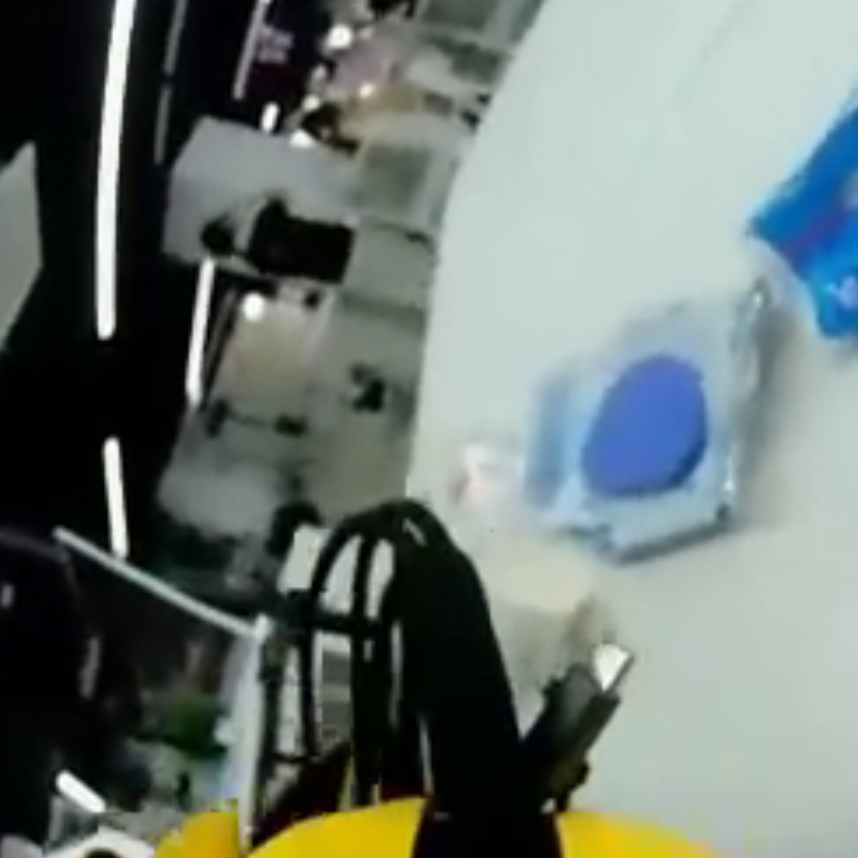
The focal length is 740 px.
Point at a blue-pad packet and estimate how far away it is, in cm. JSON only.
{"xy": [639, 429], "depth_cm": 38.2}
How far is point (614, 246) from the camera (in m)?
0.502
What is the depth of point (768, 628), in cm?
26.5
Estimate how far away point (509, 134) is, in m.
0.914
